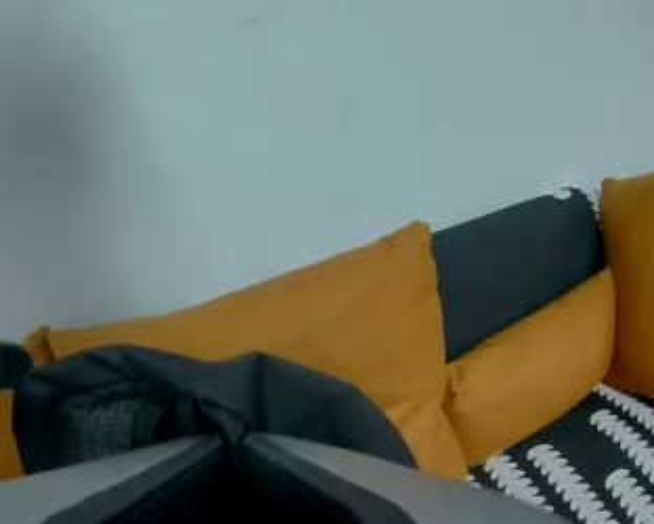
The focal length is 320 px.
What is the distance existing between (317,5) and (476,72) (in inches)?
10.17

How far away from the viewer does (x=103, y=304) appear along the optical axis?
0.423 metres

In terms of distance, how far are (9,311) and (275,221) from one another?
1.666ft

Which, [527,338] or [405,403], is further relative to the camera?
[527,338]

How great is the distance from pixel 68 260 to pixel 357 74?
51.6 centimetres

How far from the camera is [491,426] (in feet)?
1.326

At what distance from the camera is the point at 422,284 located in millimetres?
362

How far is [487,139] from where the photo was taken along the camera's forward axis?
49.4 cm

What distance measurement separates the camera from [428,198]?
50.2 cm

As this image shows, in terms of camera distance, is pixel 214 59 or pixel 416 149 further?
pixel 416 149

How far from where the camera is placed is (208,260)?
446 millimetres

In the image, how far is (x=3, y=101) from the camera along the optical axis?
277 mm

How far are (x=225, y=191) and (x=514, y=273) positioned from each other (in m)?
0.457

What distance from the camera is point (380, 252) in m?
0.354

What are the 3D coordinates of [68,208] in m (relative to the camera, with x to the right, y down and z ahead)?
(-0.374, -0.083, 0.361)

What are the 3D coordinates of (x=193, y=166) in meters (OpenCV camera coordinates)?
(-0.177, -0.134, 0.397)

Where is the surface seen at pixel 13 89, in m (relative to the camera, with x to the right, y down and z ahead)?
(-0.429, -0.263, 0.277)

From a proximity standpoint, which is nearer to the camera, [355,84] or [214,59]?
[214,59]

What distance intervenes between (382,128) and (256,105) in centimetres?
18.0

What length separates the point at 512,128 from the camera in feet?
1.636

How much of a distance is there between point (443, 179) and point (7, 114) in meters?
0.674
